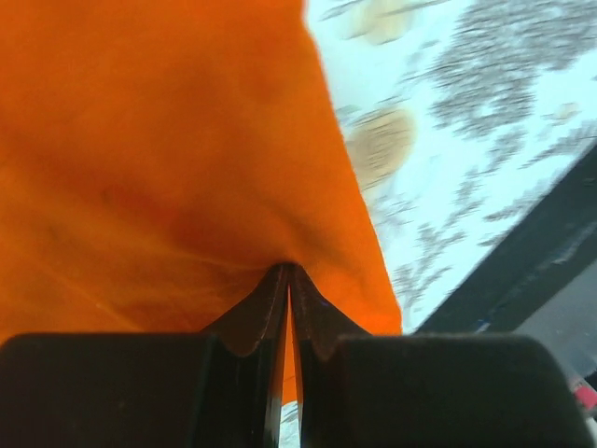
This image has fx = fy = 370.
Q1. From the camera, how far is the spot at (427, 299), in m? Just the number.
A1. 0.214

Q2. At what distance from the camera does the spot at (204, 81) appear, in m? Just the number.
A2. 0.096

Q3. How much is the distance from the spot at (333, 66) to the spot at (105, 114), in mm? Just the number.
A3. 64

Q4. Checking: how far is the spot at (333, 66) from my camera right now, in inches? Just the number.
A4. 4.2

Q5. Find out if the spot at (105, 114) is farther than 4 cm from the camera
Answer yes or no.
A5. Yes.

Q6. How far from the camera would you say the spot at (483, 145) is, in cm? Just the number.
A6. 15.0

